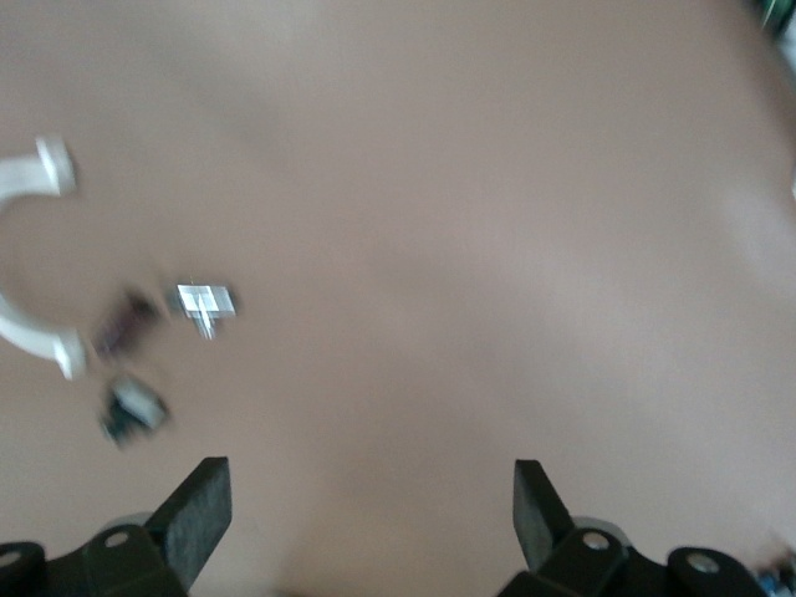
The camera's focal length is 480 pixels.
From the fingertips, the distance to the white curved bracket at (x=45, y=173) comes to 0.405 metres.
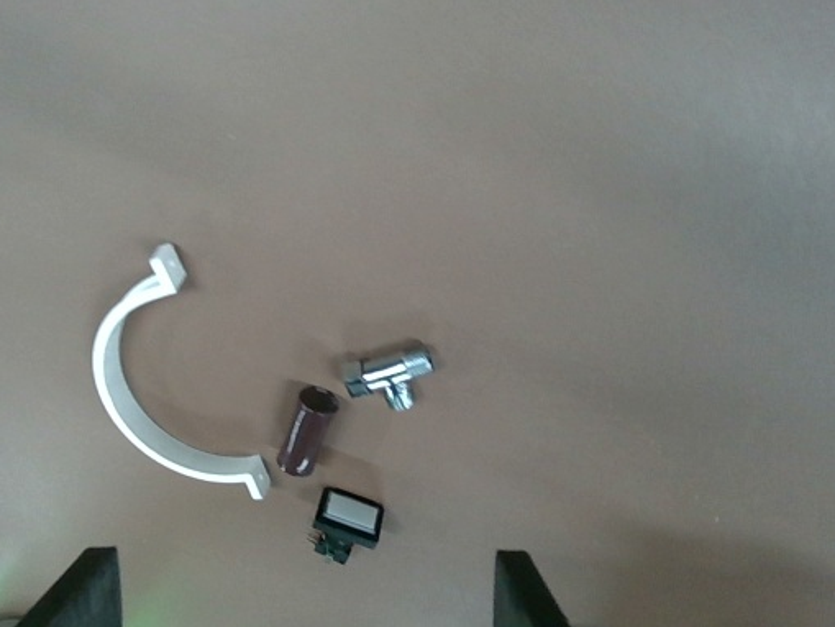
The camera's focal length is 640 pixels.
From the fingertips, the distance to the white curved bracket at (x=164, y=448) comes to 0.342 metres.
